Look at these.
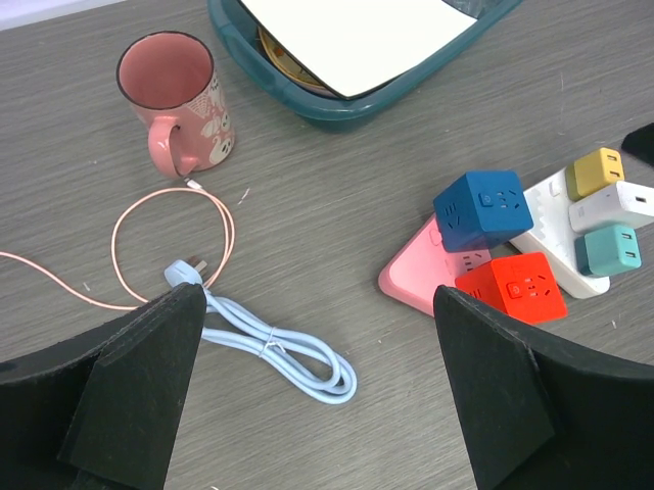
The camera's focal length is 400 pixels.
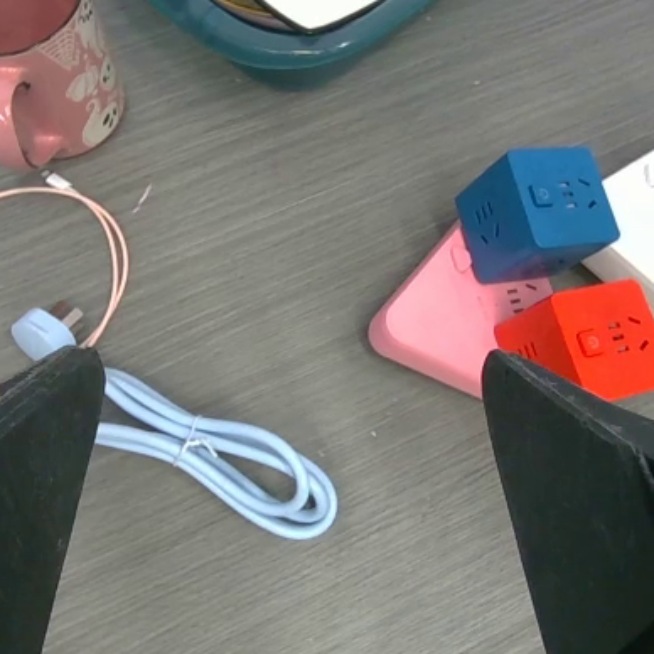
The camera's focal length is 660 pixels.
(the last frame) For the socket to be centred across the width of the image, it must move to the left.
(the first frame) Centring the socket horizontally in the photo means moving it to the left.
